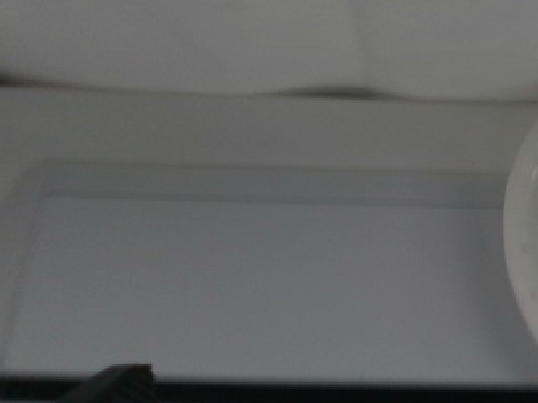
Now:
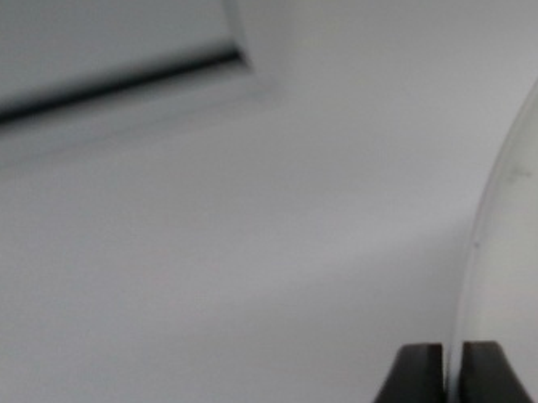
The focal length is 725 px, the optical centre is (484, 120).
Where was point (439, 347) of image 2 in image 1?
on the gripper
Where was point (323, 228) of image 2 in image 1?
out of view
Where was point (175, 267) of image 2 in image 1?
out of view
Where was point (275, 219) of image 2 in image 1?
out of view
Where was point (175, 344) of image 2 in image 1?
out of view
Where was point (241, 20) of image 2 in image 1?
out of view
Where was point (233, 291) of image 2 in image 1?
out of view
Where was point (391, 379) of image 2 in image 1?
on the gripper
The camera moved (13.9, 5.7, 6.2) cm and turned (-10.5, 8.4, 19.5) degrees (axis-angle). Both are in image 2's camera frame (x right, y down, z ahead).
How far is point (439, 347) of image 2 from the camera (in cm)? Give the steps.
Same point in image 1: it moves with the camera, so can't triangulate
Depth ≈ 9.9 cm
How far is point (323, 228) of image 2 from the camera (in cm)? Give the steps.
Same point in image 1: out of view, so can't triangulate
Depth ≈ 29.6 cm
